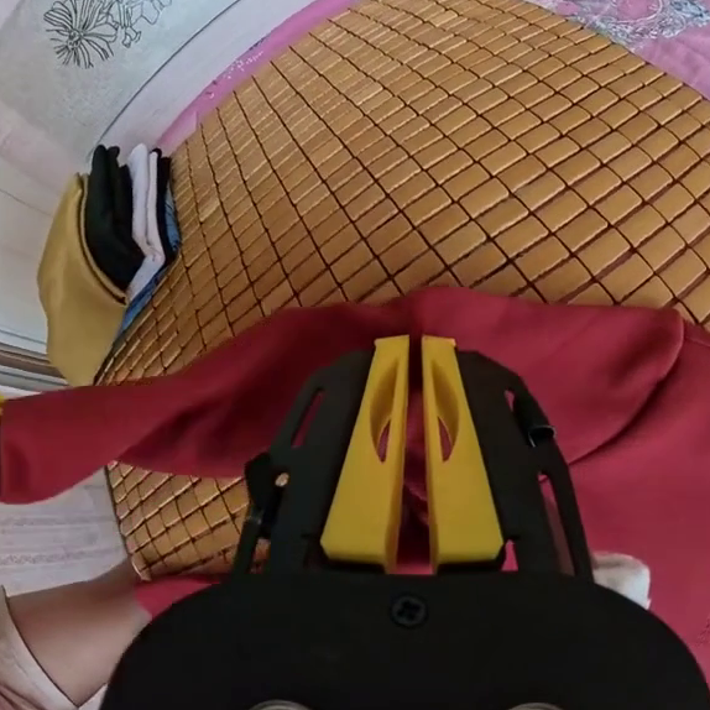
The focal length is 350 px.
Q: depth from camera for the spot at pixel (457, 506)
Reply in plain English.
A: The camera is 6.5 cm from the spot at pixel (457, 506).
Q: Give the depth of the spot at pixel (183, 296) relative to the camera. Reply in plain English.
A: That's 38.4 cm.
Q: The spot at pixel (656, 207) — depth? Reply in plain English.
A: The depth is 16.8 cm.
